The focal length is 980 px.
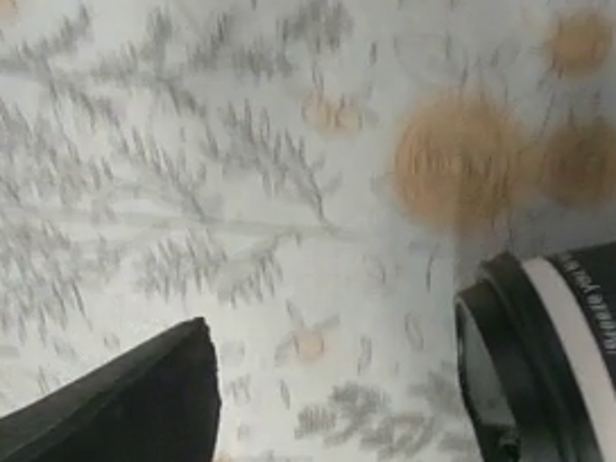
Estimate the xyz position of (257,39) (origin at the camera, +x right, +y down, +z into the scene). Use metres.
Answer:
(-0.015, -0.060, 0.316)

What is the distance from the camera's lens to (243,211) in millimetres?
326

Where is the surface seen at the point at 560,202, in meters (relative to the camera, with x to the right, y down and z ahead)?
(0.084, -0.009, 0.315)

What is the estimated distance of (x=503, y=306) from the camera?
24.3 centimetres

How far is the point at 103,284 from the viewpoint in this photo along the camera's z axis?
1.097 feet

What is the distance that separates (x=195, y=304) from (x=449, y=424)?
94 mm

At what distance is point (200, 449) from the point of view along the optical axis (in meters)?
0.146

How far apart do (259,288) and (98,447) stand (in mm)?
221

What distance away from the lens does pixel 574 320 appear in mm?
231

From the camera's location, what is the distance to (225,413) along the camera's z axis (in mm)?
338

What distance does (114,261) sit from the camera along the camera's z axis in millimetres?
333

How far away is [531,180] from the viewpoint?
31.4 centimetres

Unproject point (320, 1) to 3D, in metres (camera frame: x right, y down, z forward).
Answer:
(0.005, -0.072, 0.312)

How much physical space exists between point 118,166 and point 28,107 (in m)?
0.033

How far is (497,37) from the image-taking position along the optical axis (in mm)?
308

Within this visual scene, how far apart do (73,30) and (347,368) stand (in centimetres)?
13.9

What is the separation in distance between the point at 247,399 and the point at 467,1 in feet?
0.492

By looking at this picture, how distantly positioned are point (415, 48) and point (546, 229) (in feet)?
0.240

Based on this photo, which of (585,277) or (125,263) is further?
(125,263)
